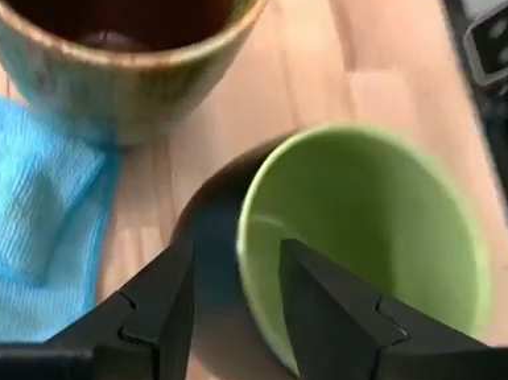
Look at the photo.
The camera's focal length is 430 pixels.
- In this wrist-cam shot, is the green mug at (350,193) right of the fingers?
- yes
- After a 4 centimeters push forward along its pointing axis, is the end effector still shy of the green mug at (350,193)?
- yes
